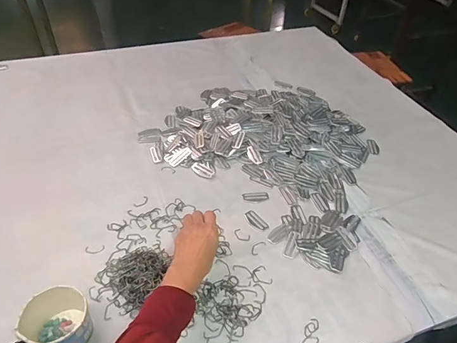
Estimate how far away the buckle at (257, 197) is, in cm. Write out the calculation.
Endpoints: (242, 196), (269, 196)
Actual span ≈ 6.2 cm
Apparent span = 269 - 242 = 27 px
Focal length ≈ 350 px
Distance from the camera = focal length * actual span / apparent span = 350 * 6.2 / 27 = 80.4 cm
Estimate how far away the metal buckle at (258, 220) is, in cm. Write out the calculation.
Endpoints: (246, 212), (266, 230)
Actual span ≈ 5.8 cm
Apparent span = sqrt((266 - 246)^2 + (230 - 212)^2) = 27 px
Distance from the camera = focal length * actual span / apparent span = 350 * 5.8 / 27 = 75.2 cm
